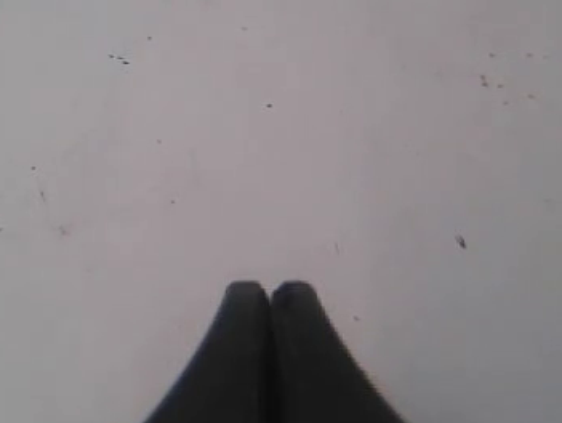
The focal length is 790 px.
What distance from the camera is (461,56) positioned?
0.324 metres

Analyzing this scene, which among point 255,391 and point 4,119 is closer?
point 255,391

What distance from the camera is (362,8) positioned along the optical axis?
1.110 feet

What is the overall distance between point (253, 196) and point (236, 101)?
1.79 inches

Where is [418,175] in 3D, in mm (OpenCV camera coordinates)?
(50, -13, 289)

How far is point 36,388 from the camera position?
23.8 cm

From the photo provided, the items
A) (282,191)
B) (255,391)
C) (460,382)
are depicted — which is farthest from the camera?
(282,191)

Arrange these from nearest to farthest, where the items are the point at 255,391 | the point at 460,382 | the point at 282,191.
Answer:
the point at 255,391 < the point at 460,382 < the point at 282,191

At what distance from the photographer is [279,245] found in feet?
0.883

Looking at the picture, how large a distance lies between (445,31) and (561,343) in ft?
0.465

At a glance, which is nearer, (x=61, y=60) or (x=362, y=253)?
(x=362, y=253)

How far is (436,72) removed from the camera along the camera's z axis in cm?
31.9

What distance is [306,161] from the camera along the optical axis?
0.952ft

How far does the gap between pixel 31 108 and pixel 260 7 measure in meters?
0.107

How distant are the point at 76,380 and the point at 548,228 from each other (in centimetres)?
16.5

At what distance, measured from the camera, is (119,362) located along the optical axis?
0.244 meters

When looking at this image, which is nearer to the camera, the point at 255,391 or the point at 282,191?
the point at 255,391

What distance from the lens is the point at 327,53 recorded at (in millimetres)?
322

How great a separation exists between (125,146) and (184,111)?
0.090ft

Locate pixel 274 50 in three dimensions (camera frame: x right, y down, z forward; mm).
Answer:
(-3, -67, 322)

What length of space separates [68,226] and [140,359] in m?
0.056

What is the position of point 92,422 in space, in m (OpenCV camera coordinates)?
(-0.054, 0.060, 0.233)

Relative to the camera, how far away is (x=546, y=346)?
0.833 ft
